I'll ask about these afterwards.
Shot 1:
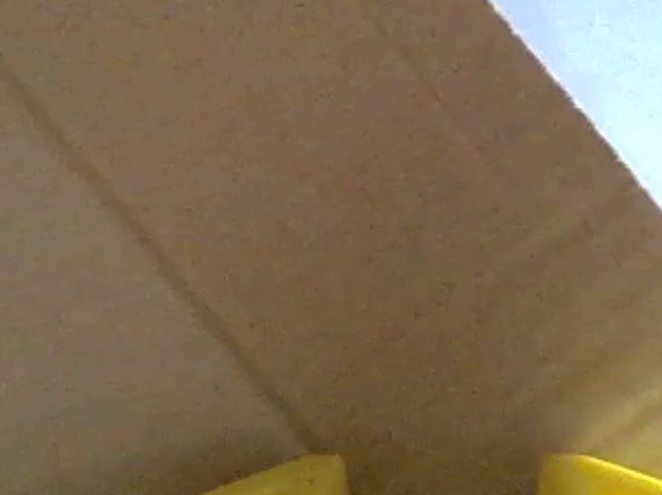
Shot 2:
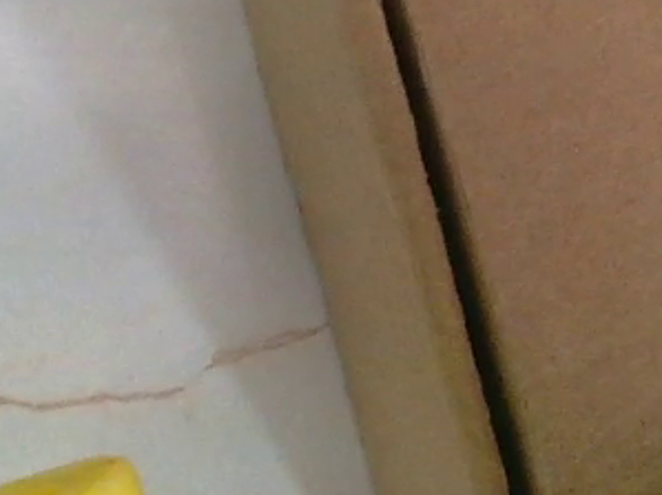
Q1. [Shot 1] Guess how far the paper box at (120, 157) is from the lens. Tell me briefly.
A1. Approximately 10.2 centimeters.

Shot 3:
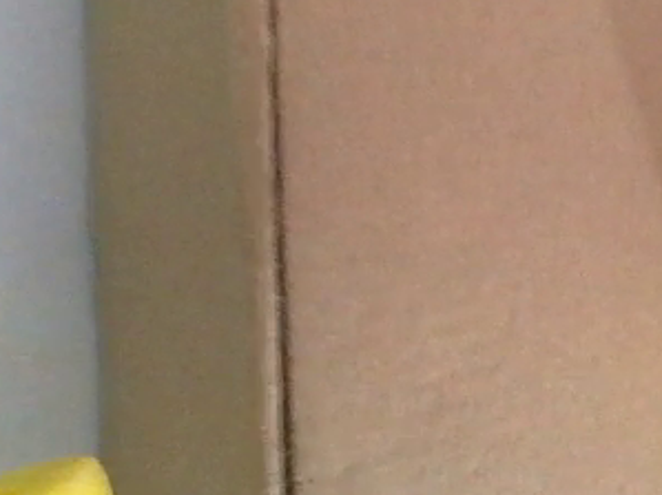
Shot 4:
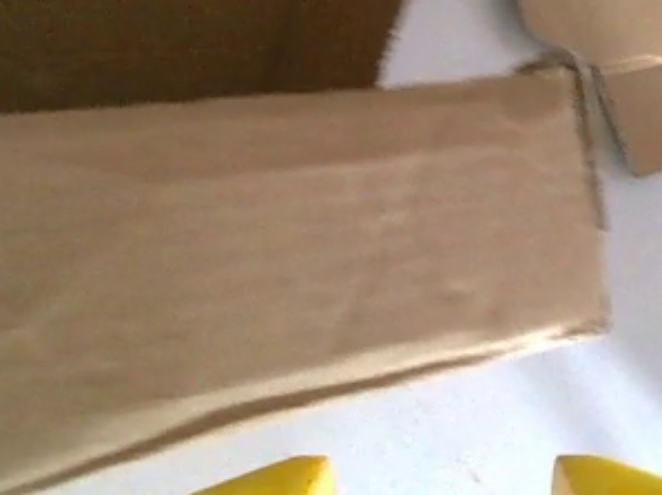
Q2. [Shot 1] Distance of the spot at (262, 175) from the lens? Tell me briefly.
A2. 10.4 centimeters from the camera.

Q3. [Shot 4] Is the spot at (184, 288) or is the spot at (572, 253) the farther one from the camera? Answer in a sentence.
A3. The farther one is the spot at (572, 253).

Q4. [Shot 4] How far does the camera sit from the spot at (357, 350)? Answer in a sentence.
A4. It's about 13.0 centimeters away.

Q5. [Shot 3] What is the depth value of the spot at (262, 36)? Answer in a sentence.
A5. I'd say 11.1 centimeters.

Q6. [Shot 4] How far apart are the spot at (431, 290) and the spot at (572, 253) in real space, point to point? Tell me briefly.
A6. Approximately 2.9 centimeters.

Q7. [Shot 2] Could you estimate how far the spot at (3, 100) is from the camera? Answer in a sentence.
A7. It's about 12.9 centimeters away.

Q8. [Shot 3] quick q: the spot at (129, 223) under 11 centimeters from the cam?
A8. no

